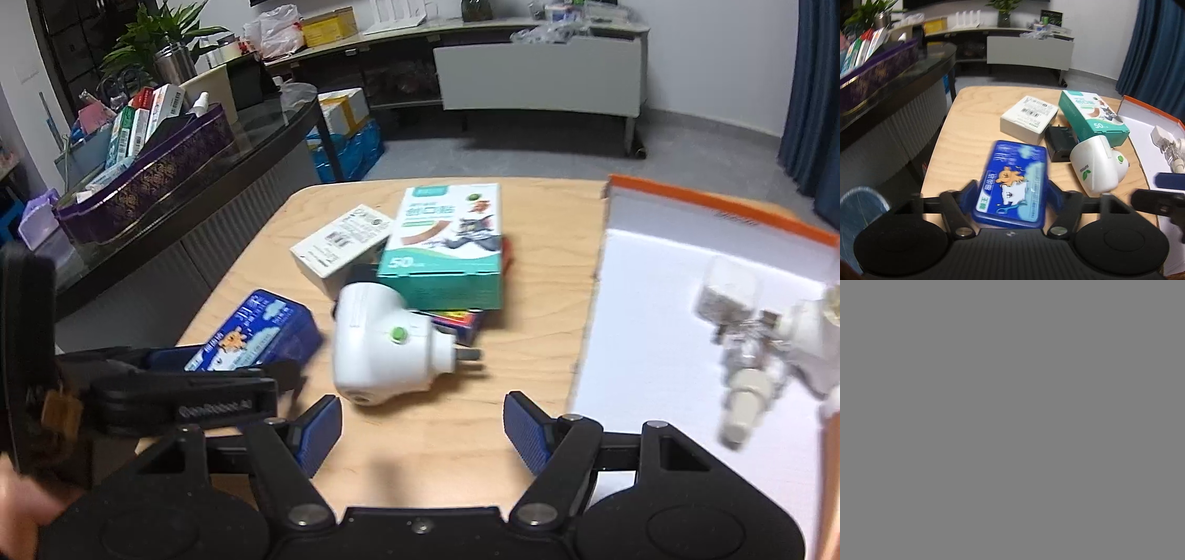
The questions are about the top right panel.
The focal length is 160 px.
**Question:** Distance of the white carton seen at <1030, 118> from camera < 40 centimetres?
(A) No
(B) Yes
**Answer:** (B)

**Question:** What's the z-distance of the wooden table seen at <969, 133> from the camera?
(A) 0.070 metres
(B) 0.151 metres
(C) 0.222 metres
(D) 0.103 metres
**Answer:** (C)

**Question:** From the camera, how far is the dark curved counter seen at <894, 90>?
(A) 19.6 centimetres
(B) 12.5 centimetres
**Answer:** (A)

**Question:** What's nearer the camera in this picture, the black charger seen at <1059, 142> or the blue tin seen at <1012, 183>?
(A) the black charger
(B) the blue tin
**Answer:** (B)

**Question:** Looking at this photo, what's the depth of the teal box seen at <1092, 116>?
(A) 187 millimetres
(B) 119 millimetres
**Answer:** (A)

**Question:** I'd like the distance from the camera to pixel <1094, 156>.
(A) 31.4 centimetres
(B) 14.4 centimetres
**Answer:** (B)

